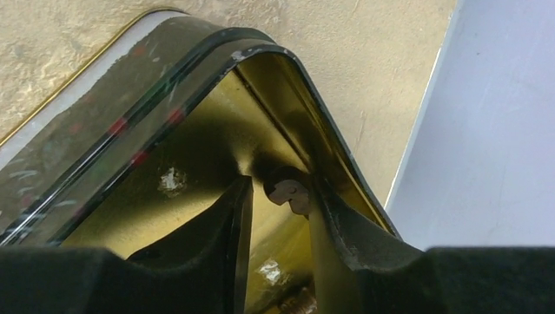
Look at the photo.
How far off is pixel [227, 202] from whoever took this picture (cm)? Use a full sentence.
Seen from the camera, pixel [227, 202] lies at a depth of 11 cm.

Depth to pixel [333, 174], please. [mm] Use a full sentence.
The range from the camera to pixel [333, 174] is 128 mm.

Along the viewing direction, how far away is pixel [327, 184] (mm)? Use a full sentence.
From the viewpoint of this photo, pixel [327, 184] is 128 mm away.

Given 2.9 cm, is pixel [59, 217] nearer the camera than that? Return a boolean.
false

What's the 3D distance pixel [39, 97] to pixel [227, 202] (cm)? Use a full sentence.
The Euclidean distance from pixel [39, 97] to pixel [227, 202] measures 6 cm.

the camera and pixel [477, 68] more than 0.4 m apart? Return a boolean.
false

